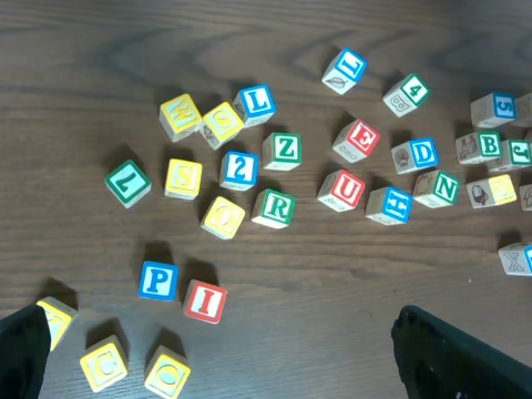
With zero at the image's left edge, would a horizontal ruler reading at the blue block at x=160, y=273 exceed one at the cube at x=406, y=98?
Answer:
No.
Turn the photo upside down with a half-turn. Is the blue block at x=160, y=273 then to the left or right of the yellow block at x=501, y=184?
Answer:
Right.
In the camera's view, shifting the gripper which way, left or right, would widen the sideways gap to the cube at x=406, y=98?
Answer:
Left.
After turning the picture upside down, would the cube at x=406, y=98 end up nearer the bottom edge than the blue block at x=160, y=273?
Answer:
Yes.
